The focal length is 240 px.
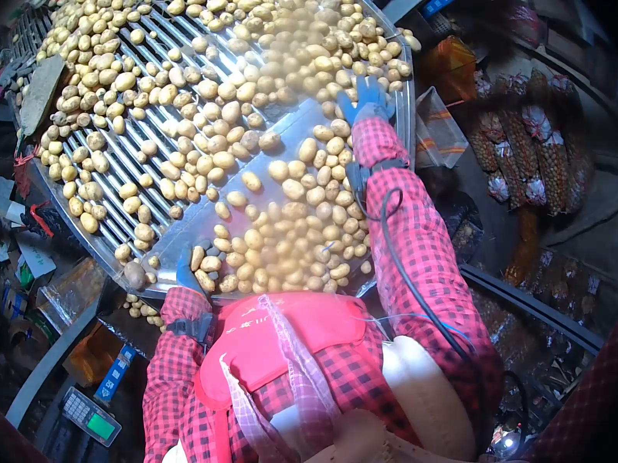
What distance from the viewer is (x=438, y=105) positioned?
0.765 m

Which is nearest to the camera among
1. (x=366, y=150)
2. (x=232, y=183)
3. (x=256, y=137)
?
(x=366, y=150)

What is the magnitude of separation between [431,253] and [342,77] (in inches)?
17.24

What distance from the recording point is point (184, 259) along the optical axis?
46.5 centimetres

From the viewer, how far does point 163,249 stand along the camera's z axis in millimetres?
513

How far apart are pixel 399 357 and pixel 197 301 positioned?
406 mm

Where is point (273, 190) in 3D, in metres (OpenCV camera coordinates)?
(-0.083, -0.096, 0.549)

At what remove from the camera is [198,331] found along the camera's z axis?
15.99 inches

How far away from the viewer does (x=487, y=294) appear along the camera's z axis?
1.467 m

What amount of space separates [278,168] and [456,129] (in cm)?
80.2

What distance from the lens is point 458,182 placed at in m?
1.479

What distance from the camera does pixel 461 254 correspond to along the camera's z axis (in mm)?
1392

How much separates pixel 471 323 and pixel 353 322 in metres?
0.137

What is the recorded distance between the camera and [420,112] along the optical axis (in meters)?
0.965

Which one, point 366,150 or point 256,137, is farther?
point 256,137

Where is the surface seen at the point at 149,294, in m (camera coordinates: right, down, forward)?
(-0.390, 0.158, 0.476)

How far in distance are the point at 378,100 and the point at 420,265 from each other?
40.3 centimetres

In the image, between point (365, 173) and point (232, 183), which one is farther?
point (232, 183)

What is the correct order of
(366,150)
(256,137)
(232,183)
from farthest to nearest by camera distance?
(232,183) → (256,137) → (366,150)

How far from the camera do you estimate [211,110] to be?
1.415ft

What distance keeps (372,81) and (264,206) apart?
1.337ft

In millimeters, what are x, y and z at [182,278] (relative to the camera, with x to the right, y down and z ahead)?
(-272, 103, 457)
